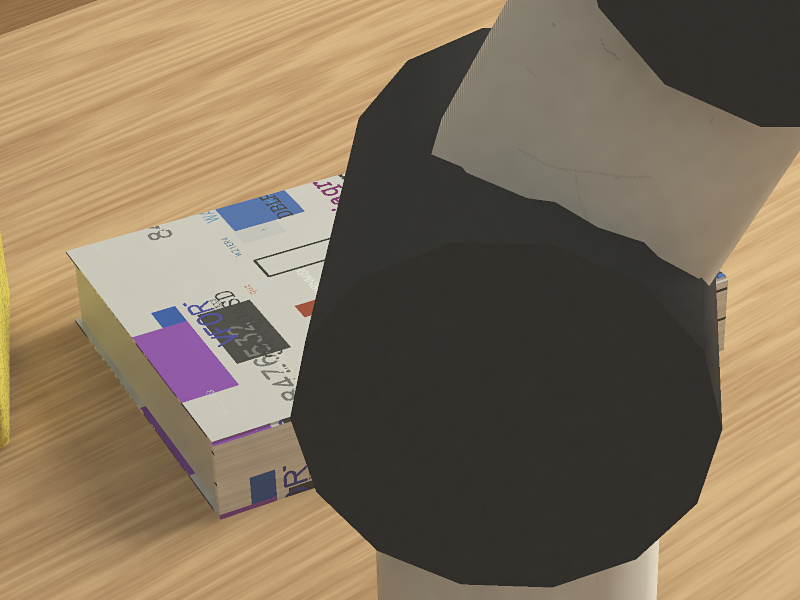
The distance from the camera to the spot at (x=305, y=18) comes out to 0.939 metres.
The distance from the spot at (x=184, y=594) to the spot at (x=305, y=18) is 0.378 metres.
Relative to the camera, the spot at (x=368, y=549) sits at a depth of 0.637 metres.
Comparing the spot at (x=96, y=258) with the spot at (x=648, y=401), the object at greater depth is the spot at (x=96, y=258).
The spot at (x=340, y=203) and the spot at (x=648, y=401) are 0.079 metres apart.
